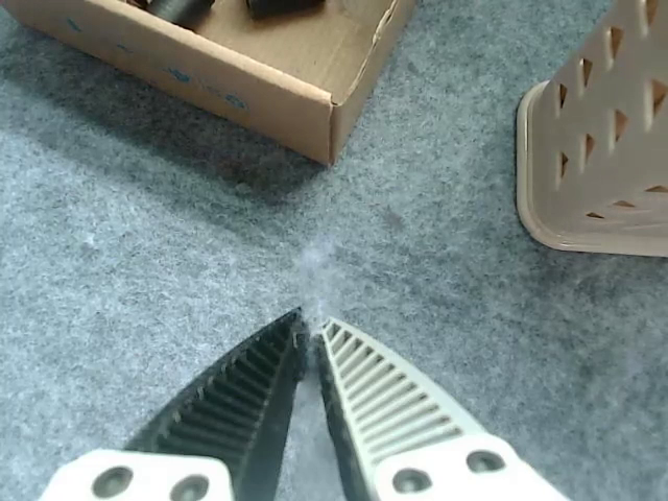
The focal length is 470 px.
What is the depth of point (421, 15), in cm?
20.9
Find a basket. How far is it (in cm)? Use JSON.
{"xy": [605, 158], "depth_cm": 13.9}
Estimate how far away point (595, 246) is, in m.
0.19
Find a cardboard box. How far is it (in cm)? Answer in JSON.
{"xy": [209, 73], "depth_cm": 16.0}
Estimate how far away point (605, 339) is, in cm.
18.2
